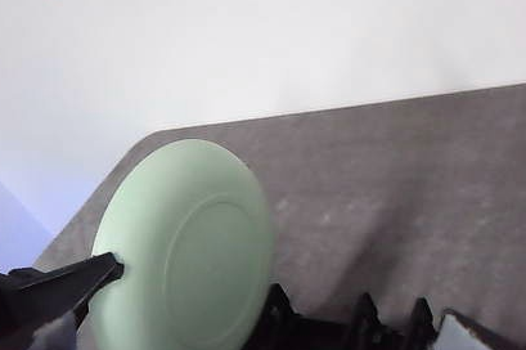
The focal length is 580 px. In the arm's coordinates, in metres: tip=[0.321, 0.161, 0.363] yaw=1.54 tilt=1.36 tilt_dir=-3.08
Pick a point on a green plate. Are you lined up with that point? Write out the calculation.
Green plate: pixel (184, 263)
Going straight down, the gripper lands: below the picture
Error right in the picture ≈ -0.116 m
Error up in the picture ≈ 0.229 m
Picture right, in the arm's axes = (cos(yaw), sin(yaw)) = (cos(1.54), sin(1.54)) = (0.031, 1.000)
Picture up, in the arm's axes = (-sin(yaw), cos(yaw)) = (-1.000, 0.031)
Move = error right × picture right + error up × picture up = -0.116 × (0.031, 1.000) + 0.229 × (-1.000, 0.031) = (-0.233, -0.109) m
Target = tip + move = (0.321, 0.161) + (-0.233, -0.109) = (0.088, 0.052) m
Length of the move = √((-0.233)² + (-0.109)²) = 0.257 m
Lined up (within 0.02 m)? 0.257 ≥ 0.02, so no
